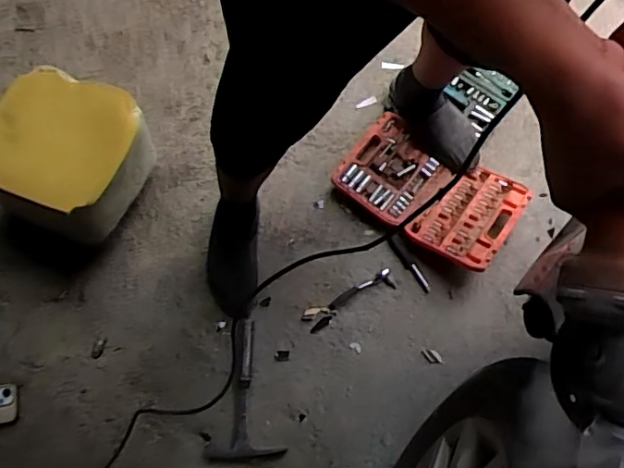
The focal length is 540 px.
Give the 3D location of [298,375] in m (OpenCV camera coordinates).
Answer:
(-0.028, 0.286, 1.091)

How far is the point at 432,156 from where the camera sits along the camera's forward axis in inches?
49.06

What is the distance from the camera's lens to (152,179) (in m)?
1.23

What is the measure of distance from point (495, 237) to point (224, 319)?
59.3 cm

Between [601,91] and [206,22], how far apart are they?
49.56 inches

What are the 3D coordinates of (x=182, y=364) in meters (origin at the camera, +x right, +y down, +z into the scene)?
(-0.258, 0.262, 1.077)

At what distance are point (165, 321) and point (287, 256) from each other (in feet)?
0.94

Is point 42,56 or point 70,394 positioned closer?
point 70,394

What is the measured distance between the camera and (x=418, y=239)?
1.15 metres

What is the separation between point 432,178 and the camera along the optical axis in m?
1.24

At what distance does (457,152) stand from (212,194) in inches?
22.37

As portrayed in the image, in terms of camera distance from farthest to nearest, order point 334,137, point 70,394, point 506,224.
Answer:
point 334,137 > point 506,224 > point 70,394

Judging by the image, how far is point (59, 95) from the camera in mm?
1073

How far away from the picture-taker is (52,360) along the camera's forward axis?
1.04m

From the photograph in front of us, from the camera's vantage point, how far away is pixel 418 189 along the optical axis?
1227mm

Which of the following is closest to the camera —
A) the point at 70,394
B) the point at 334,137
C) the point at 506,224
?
the point at 70,394

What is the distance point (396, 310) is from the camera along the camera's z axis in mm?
1144

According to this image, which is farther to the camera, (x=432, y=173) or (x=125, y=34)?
(x=125, y=34)

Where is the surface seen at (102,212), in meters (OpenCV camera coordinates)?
(-0.397, -0.041, 1.021)

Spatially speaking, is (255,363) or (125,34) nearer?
(255,363)

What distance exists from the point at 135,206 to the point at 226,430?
52.0cm

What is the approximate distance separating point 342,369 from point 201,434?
305 mm

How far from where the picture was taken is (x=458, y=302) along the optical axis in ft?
3.77
